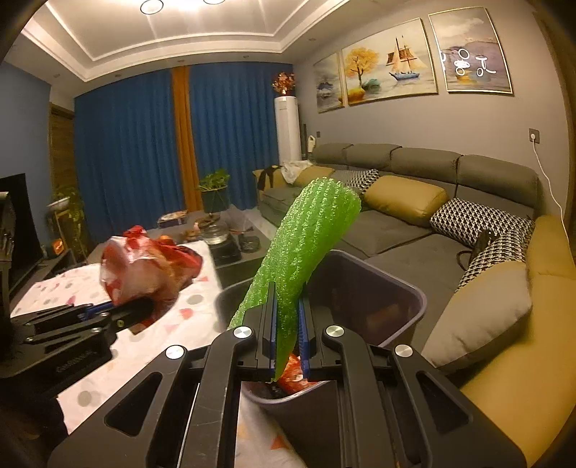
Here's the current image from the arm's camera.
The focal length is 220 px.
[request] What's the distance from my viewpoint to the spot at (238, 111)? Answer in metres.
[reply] 2.966 m or so.
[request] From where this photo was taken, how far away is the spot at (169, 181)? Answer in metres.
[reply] Roughly 2.859 m from the viewpoint.
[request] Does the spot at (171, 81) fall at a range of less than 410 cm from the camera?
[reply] yep
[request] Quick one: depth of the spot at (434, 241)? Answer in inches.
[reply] Around 42.2 in.
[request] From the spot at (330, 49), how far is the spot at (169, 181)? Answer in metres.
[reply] I get 2.920 m.
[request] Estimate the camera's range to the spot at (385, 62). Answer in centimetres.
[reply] It's roughly 153.9 cm from the lens.
